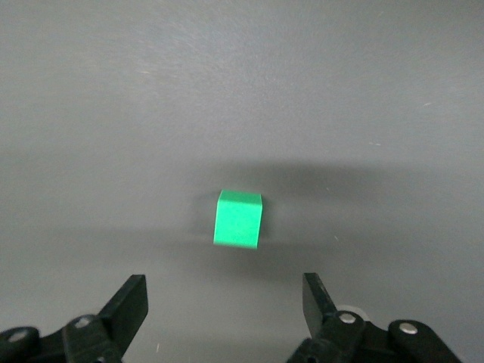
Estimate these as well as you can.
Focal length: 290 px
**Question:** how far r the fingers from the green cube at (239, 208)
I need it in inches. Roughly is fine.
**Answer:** 3 in

